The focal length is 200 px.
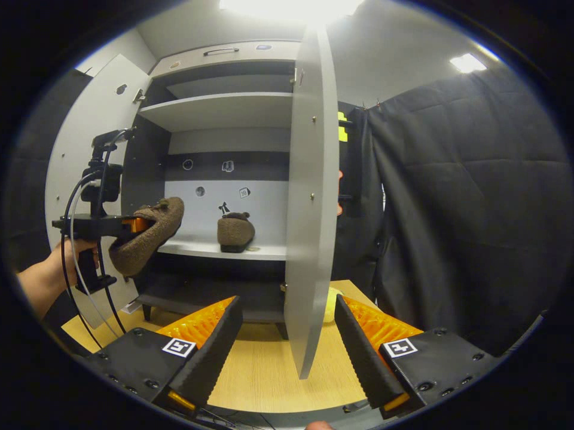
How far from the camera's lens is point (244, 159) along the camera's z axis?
0.668 m

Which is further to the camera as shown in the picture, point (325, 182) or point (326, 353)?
point (326, 353)

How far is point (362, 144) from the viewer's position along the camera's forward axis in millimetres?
1110

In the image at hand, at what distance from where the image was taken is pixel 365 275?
1.104 m

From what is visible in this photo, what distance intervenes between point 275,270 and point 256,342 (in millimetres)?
314

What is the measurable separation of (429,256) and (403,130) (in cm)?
77.1

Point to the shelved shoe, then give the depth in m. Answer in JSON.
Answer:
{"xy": [234, 232], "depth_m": 0.416}

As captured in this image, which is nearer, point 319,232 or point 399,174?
point 319,232

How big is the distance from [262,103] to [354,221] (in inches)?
35.21

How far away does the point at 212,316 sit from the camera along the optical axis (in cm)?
10.5

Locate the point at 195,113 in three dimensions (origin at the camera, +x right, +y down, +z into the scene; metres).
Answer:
(-0.292, -0.372, 0.480)

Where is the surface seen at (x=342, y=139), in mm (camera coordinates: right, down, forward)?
(345, -542, 1085)

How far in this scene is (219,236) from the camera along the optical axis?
0.417m

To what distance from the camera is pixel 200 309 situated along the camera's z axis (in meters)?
0.418

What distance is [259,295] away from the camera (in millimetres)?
521

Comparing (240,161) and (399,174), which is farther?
(399,174)

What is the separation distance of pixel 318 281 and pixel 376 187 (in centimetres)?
109.4

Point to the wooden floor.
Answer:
(264,370)

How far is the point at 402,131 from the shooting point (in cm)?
83.9
